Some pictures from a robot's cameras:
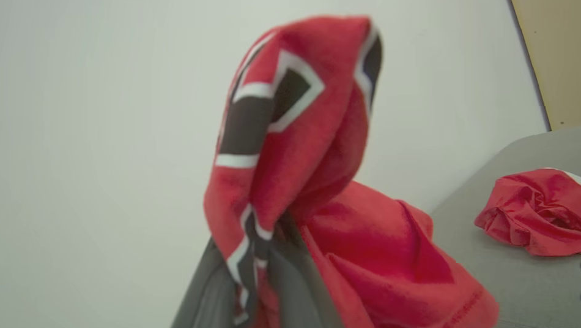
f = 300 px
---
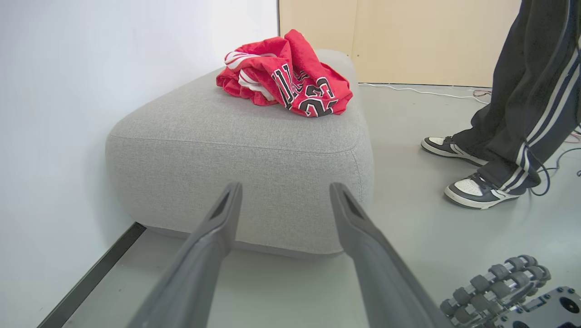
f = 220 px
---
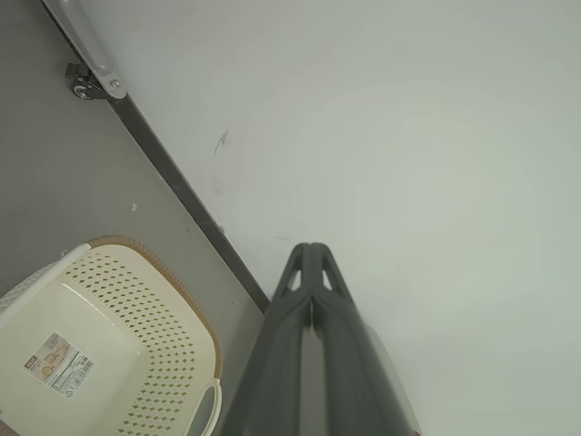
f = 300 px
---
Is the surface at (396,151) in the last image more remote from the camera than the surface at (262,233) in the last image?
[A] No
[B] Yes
A

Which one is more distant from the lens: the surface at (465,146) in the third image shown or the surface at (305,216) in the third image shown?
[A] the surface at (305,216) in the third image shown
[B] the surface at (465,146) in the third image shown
A

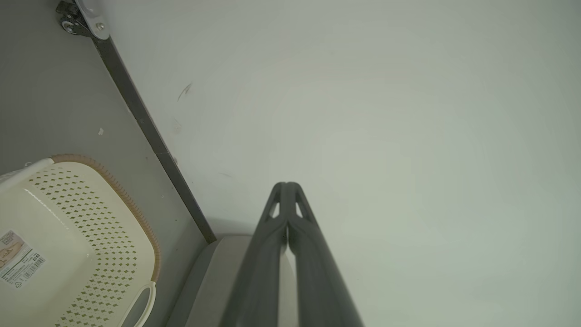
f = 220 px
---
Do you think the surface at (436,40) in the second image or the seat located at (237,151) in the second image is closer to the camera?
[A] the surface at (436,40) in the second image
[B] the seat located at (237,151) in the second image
B

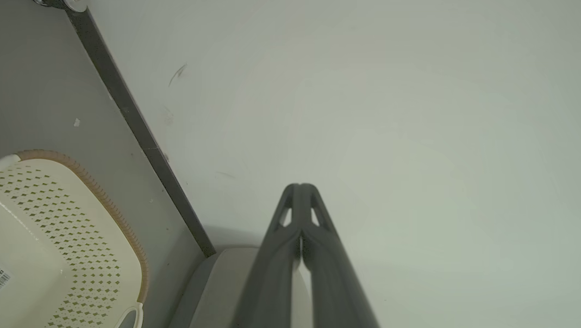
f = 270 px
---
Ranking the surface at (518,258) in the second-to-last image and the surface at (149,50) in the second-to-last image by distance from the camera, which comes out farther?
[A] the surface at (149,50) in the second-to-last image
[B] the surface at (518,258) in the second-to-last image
B

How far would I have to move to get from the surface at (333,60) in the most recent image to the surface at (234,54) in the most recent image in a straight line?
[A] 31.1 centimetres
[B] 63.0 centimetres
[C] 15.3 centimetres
C

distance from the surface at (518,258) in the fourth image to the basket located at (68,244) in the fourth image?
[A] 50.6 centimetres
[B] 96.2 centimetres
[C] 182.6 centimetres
B

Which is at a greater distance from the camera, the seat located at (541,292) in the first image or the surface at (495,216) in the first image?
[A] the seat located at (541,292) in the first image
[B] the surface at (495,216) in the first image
B

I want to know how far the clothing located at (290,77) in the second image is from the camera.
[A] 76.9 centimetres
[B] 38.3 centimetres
B

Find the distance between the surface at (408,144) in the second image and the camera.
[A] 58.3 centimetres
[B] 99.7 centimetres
B

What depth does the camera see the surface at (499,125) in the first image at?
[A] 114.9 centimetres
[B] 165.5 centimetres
A

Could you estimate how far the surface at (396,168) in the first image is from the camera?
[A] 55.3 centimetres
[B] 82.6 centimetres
B

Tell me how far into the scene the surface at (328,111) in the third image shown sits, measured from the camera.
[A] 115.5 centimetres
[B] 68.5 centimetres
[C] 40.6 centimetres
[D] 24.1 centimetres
C

